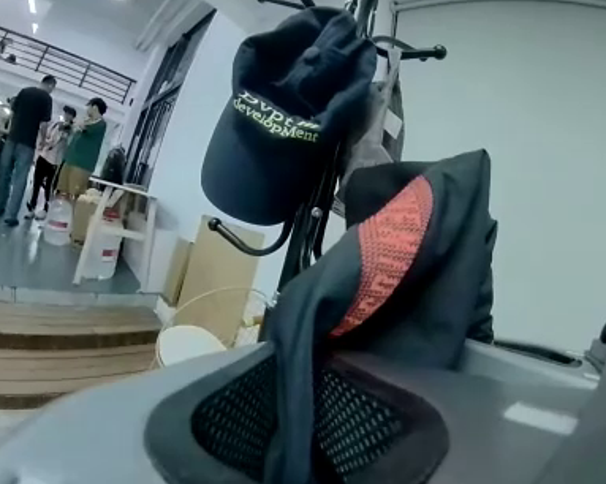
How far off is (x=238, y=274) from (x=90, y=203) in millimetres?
1988

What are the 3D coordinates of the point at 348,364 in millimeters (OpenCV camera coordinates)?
(17, 45, 82)

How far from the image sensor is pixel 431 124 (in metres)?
0.965

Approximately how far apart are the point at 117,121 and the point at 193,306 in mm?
5613

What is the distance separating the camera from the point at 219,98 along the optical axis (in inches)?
68.34

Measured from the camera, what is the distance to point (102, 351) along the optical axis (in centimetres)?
106.7

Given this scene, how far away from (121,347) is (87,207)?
1630mm

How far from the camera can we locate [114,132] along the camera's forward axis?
4284 millimetres

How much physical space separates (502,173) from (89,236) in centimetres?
238.3

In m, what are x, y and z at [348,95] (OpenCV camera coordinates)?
(0.047, -0.145, 0.212)

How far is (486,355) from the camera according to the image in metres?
0.114

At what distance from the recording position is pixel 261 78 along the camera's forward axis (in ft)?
0.671

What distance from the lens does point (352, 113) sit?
22.0cm

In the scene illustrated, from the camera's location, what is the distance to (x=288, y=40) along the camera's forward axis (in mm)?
193

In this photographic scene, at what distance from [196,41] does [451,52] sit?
435.7cm

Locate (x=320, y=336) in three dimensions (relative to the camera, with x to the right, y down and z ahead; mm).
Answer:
(7, 38, 92)

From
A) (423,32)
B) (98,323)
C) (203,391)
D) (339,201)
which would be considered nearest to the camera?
(203,391)

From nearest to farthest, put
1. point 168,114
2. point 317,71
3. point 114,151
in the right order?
point 317,71, point 168,114, point 114,151

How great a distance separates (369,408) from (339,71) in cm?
26.7

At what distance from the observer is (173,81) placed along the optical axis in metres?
3.376

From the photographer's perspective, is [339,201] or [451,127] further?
[451,127]

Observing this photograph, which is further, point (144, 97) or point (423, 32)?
point (144, 97)
